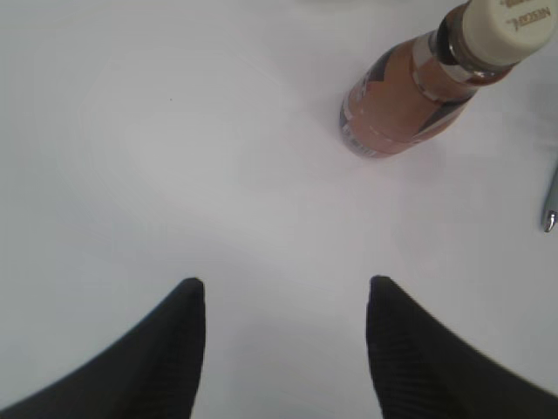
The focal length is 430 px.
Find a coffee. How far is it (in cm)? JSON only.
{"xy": [419, 82], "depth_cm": 20.9}
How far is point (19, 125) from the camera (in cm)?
28.2
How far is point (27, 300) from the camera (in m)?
0.272
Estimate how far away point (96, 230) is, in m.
0.282
